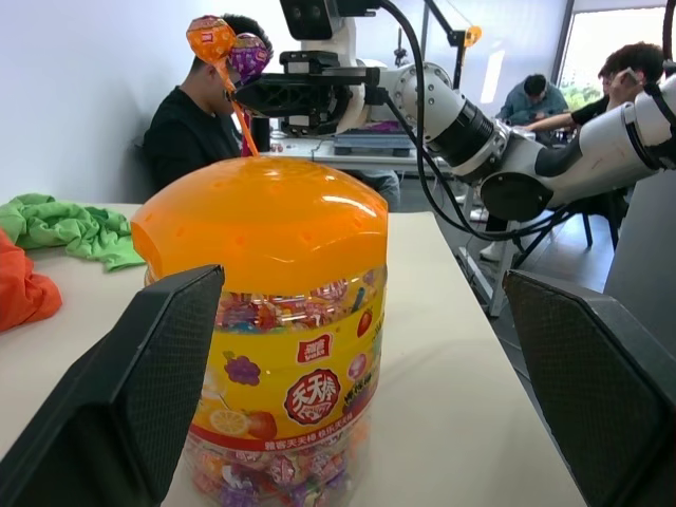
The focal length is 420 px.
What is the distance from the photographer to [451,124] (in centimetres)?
37.8

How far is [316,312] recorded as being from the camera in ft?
0.592

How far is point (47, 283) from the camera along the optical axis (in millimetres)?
462

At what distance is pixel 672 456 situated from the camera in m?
0.056

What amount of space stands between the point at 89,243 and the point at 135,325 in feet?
2.143

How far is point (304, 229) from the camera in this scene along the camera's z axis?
0.174 metres

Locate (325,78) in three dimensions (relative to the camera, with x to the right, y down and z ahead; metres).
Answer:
(-0.008, -0.126, 0.297)

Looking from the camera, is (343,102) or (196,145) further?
(196,145)

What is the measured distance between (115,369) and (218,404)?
14.9 cm

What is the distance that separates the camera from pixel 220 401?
0.636 ft

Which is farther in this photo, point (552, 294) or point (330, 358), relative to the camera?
point (330, 358)

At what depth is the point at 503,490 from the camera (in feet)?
0.906

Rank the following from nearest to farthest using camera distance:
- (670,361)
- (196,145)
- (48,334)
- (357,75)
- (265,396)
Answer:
(670,361) → (265,396) → (357,75) → (48,334) → (196,145)

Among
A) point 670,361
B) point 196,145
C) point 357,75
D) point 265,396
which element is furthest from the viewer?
point 196,145

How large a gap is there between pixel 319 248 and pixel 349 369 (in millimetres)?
68

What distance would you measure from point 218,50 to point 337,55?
3.81 inches

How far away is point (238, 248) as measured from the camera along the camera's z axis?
0.559ft

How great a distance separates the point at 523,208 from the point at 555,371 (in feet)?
1.165

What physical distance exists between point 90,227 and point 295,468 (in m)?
0.576

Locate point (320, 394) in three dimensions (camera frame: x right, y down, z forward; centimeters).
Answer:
(-0.8, 6.7, 20.0)

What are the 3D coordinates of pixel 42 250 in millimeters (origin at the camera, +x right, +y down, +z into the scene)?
(-442, -5, 615)

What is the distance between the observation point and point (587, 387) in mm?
70

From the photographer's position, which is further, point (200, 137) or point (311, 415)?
point (200, 137)
